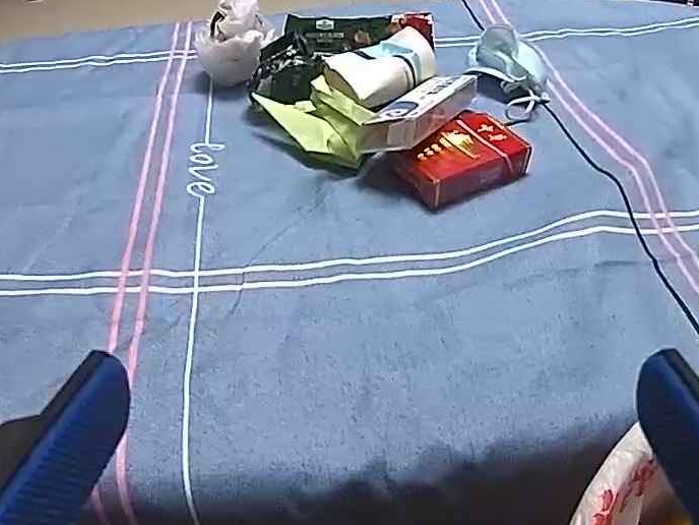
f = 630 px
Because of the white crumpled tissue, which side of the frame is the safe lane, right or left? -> right
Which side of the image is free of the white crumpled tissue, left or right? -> right
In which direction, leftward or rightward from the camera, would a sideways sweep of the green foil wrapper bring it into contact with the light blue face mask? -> rightward
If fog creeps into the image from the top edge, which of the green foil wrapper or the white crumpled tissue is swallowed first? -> the white crumpled tissue
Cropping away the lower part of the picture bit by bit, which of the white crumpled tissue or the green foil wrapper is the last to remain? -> the white crumpled tissue
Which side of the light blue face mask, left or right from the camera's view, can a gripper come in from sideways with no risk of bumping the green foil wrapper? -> right
